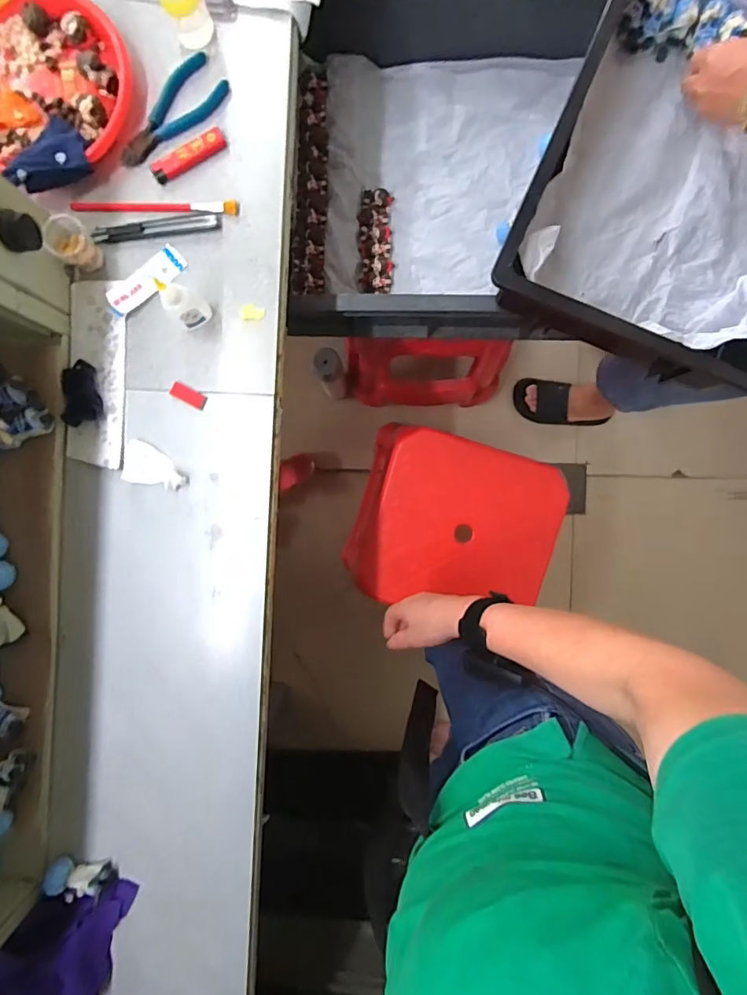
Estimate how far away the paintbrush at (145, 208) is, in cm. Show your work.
Opposite edges: (70, 207), (240, 208)
Actual size across the line of sight ~ 16.6 cm
Size in pixels = sqrt((240 - 70)**2 + (208 - 207)**2) = 170 px
Focal length ~ 460 px
Depth = focal length * actual size / size in pixels = 460 * 16.6 / 170 = 44.9 cm
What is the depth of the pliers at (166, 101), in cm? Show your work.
Opposite edges: (207, 61), (121, 158)
Actual size across the line of sight ~ 12.4 cm
Size in pixels = sqrt((207 - 121)**2 + (158 - 61)**2) = 130 px
Depth = focal length * actual size / size in pixels = 460 * 12.4 / 130 = 43.9 cm
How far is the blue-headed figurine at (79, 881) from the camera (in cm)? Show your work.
Opposite edges: (45, 874), (115, 879)
Actual size across the line of sight ~ 6.9 cm
Size in pixels = sqrt((115 - 45)**2 + (879 - 874)**2) = 70 px
Depth = focal length * actual size / size in pixels = 460 * 6.9 / 70 = 45.3 cm
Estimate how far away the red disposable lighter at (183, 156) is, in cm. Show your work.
Opposite edges: (153, 176), (224, 134)
Actual size across the line of sight ~ 8.0 cm
Size in pixels = sqrt((224 - 153)**2 + (176 - 134)**2) = 82 px
Depth = focal length * actual size / size in pixels = 460 * 8.0 / 82 = 44.9 cm
